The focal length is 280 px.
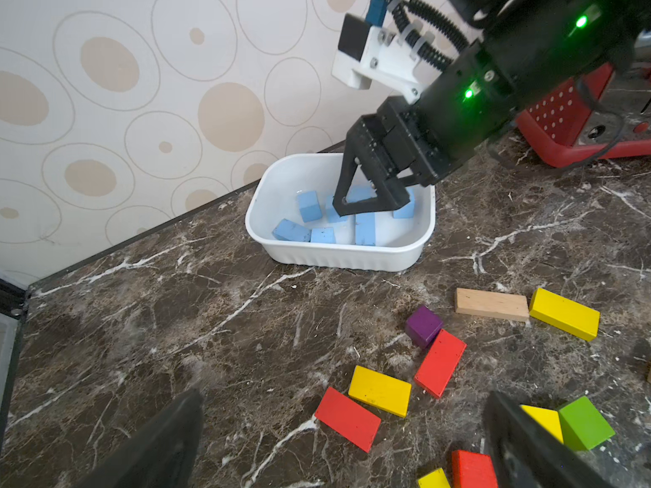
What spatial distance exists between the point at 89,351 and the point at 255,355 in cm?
22.9

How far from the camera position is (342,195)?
0.257 metres

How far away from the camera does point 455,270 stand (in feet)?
1.170

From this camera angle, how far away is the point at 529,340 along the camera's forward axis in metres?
0.294

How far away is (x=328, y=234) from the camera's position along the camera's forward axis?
1.260 ft

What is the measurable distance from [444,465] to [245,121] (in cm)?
51.5

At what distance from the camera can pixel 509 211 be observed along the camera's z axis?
1.292 ft

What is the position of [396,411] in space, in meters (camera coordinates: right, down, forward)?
(0.070, 0.153, 0.270)

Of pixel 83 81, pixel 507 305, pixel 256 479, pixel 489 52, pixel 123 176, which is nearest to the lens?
pixel 489 52

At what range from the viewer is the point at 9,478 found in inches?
12.52

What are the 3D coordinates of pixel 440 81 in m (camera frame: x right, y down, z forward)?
(0.082, -0.109, 0.197)

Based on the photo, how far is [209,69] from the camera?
0.423 m

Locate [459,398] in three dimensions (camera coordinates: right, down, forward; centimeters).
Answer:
(13.7, 14.7, 27.7)

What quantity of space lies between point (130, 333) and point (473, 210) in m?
0.503

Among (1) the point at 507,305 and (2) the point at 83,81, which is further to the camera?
(2) the point at 83,81

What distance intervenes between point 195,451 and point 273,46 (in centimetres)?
49.0

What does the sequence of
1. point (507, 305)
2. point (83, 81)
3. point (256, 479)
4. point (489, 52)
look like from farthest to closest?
point (83, 81) → point (507, 305) → point (256, 479) → point (489, 52)

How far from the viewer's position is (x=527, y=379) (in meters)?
0.274

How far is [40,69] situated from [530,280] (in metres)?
0.630

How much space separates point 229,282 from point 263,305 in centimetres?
6.8

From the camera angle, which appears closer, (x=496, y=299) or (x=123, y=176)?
(x=496, y=299)

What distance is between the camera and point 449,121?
0.640 feet
